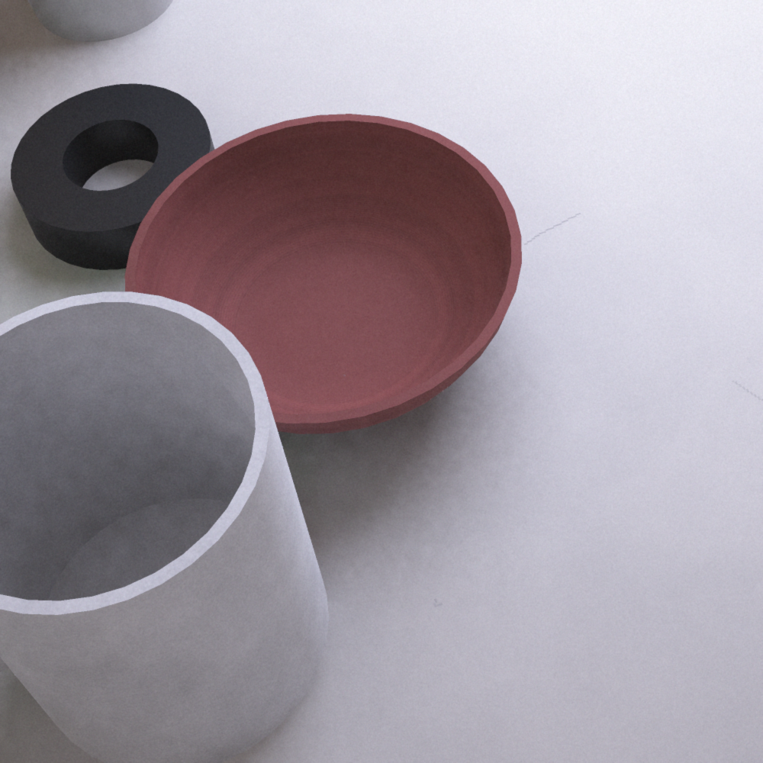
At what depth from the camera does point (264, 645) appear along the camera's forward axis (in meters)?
0.313

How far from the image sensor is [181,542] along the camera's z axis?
375mm

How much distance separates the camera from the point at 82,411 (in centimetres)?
34.0

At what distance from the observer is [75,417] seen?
1.117 ft

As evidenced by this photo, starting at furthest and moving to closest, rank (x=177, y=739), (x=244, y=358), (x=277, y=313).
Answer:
1. (x=277, y=313)
2. (x=177, y=739)
3. (x=244, y=358)

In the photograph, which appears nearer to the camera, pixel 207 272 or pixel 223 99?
pixel 207 272

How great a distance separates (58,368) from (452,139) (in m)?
0.186

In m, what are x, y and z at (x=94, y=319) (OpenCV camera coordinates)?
(-0.067, -0.014, 0.314)

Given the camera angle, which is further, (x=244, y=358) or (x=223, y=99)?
(x=223, y=99)

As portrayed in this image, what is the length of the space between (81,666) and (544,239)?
211 millimetres

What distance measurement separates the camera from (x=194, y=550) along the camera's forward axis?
27.0 cm

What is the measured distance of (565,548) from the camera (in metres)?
0.366

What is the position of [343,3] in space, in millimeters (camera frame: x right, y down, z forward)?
(-14, -141, 504)

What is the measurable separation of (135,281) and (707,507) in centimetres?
17.4

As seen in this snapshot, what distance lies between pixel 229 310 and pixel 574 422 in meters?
0.112

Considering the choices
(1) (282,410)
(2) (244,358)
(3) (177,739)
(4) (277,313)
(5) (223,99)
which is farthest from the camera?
(5) (223,99)

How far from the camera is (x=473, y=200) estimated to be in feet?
1.337

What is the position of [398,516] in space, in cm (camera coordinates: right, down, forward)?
(0.5, 3.8, 37.7)

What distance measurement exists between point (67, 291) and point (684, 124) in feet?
0.691

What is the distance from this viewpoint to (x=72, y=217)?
429 mm

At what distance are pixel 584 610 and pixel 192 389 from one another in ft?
0.386

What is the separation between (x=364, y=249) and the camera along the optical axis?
1.406ft
